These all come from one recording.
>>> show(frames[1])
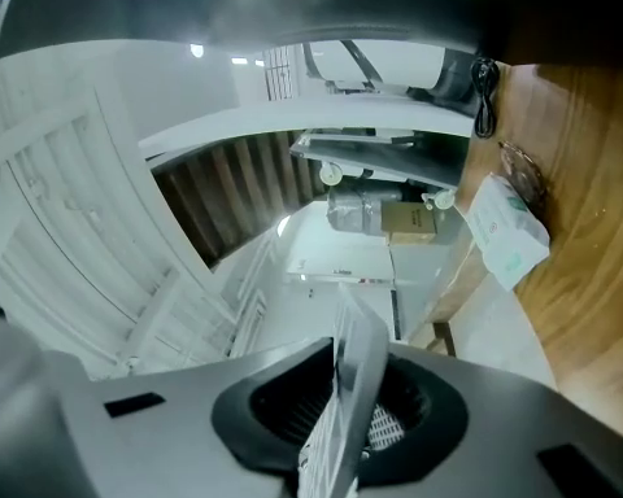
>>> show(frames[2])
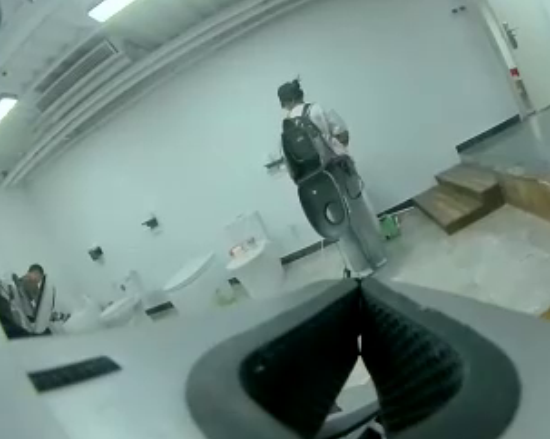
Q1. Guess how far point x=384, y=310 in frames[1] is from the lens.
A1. about 9.7 feet

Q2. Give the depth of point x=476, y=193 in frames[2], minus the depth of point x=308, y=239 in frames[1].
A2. -9.0 feet

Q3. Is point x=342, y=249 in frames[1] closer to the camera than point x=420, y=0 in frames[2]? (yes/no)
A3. no

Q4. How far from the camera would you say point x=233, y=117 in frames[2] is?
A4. about 9.6 feet

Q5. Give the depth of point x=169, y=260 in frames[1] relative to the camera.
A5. about 6.2 feet

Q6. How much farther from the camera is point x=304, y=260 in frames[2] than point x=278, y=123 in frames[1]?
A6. 6.7 feet

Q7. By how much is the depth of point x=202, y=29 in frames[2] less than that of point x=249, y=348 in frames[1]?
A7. 1.3 feet

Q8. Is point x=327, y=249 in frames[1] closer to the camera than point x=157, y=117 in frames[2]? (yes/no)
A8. no

